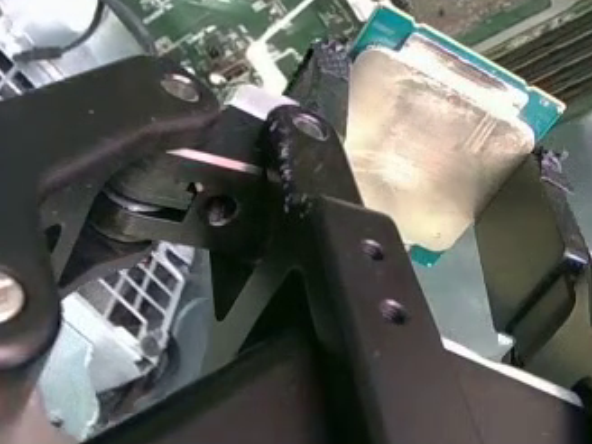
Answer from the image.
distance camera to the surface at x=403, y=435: 6 cm.
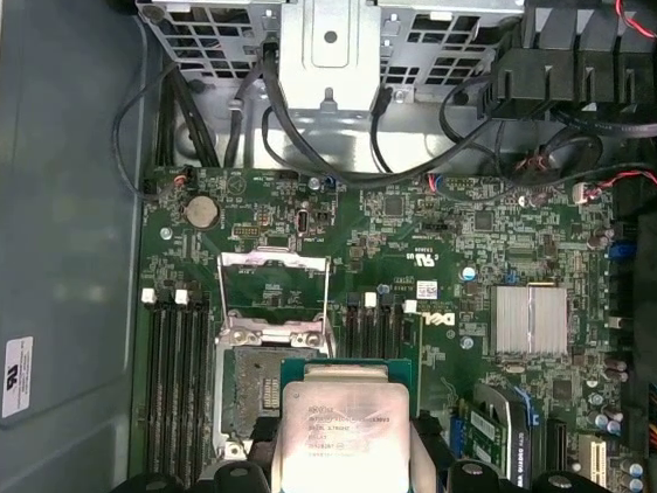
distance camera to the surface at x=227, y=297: 29 cm.
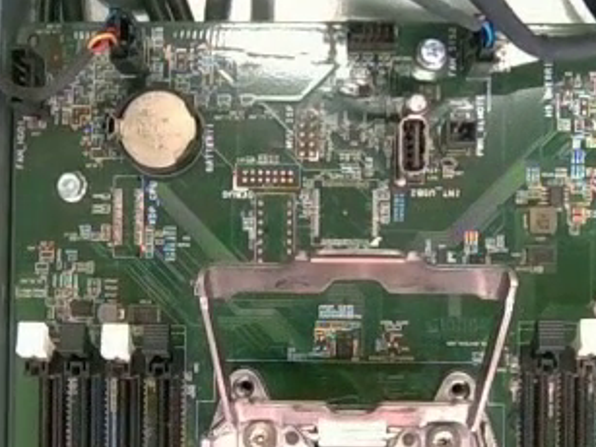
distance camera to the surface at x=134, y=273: 20 cm.
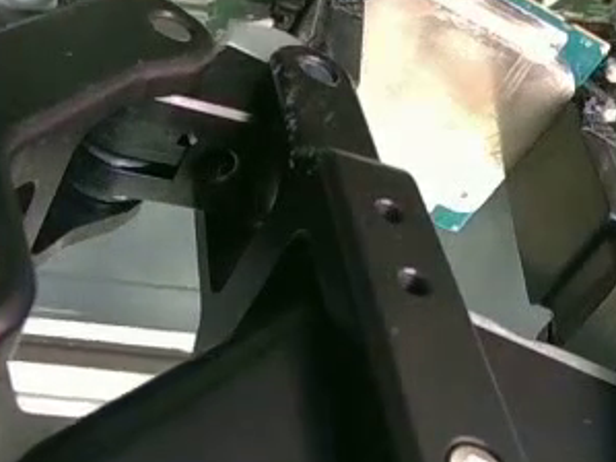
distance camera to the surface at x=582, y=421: 8 cm.
